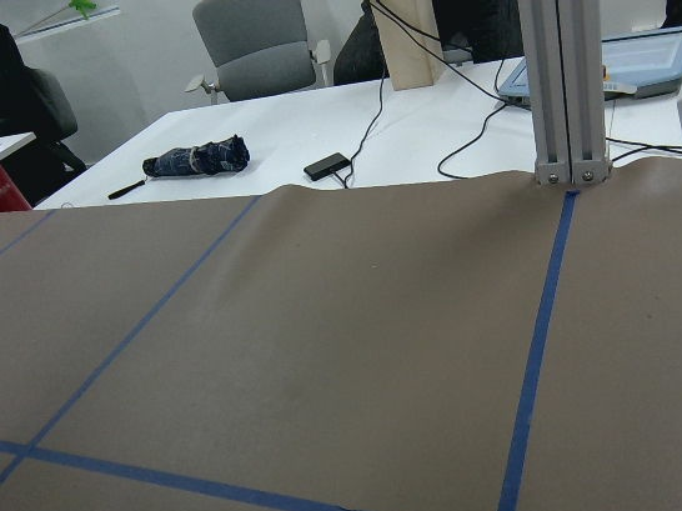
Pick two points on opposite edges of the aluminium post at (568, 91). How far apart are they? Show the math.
Real size ≈ 6.1 cm
Edge pixels: (532, 94), (603, 89)
Apparent size = sqrt((603 - 532)^2 + (94 - 89)^2) = 71 px
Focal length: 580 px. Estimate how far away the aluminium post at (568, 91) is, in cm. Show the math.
Distance from the camera = focal length * real size / apparent size = 580 * 6.1 / 71 = 49.8 cm
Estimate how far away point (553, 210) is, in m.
0.544
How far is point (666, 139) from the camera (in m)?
0.795
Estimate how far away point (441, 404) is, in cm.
40.0
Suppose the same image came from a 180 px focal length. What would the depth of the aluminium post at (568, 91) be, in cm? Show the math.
Distance from the camera = focal length * real size / apparent size = 180 * 6.1 / 71 = 15.5 cm
